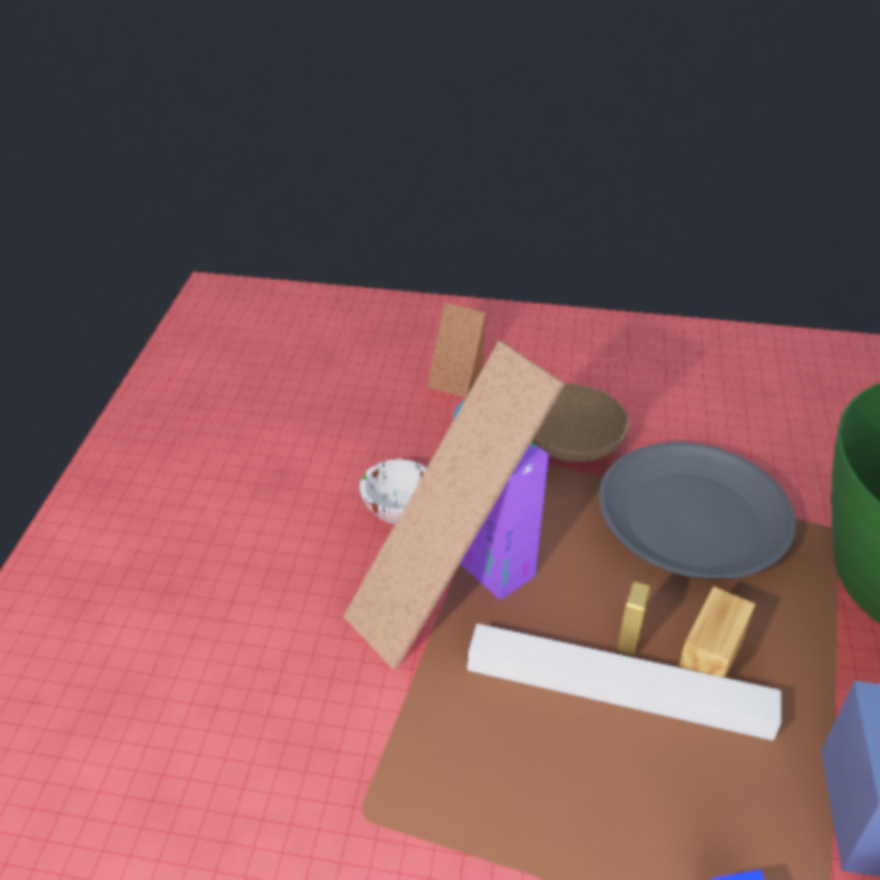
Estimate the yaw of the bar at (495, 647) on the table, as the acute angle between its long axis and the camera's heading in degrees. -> approx. 76 degrees
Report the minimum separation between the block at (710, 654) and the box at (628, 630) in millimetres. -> approx. 33 millimetres
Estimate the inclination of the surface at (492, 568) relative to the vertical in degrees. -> approx. 0 degrees
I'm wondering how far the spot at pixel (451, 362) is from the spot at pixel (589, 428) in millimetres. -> approx. 151 millimetres
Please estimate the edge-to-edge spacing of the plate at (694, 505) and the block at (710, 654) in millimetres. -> approx. 26 millimetres
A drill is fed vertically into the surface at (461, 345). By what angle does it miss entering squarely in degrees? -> approx. 61 degrees
